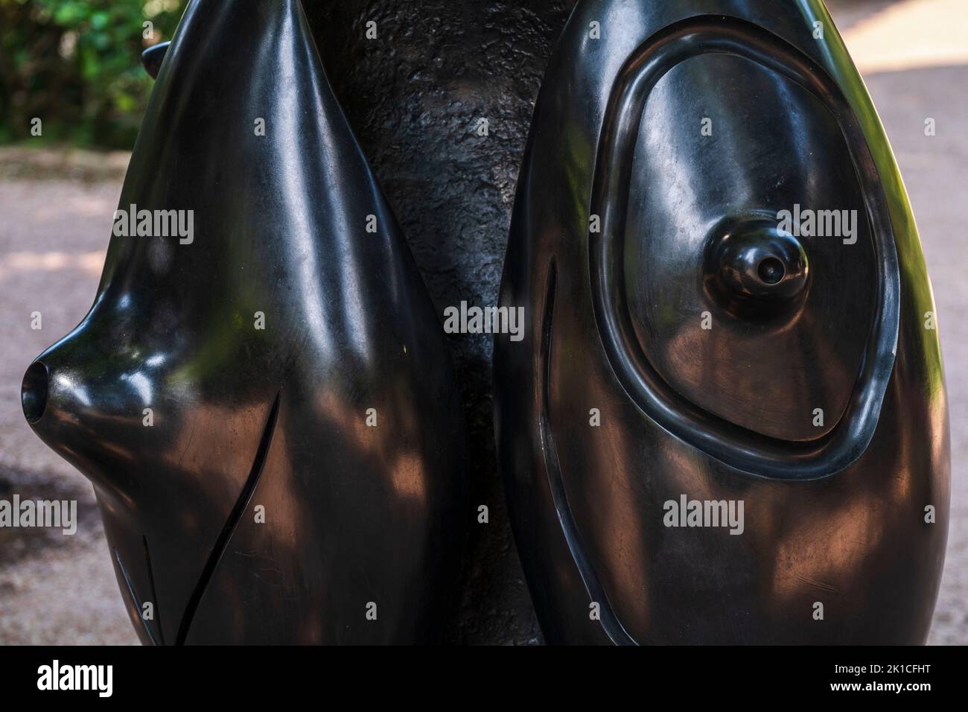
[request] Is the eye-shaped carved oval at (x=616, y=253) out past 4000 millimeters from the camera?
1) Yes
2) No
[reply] 2) No
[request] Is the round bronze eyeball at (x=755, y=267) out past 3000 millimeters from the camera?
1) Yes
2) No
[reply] 2) No
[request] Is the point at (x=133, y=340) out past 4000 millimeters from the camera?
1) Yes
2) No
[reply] 2) No
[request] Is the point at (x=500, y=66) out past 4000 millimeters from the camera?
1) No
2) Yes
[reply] 1) No
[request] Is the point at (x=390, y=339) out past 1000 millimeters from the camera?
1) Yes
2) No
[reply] 1) Yes
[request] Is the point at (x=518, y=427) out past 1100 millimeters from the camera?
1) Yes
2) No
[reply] 1) Yes
